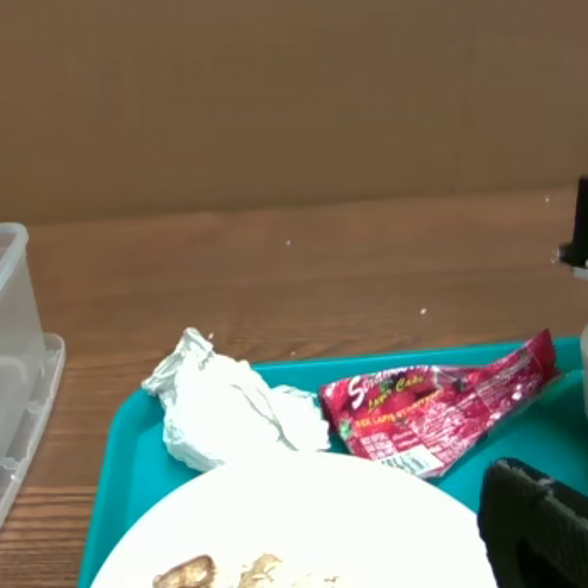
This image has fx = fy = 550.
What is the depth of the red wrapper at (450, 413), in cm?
30.5
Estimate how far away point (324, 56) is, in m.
0.534
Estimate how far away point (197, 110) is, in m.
0.570
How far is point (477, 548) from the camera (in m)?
0.227
